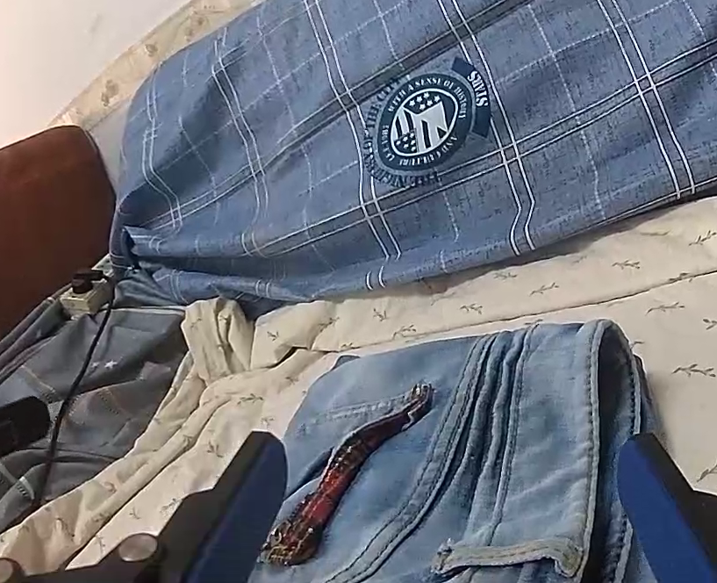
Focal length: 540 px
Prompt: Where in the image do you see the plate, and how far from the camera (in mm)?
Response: I can't spot any plate.

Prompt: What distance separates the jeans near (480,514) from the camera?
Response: 207 mm.

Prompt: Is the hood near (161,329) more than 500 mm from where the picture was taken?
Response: I can't tell, because I don't see any hood.

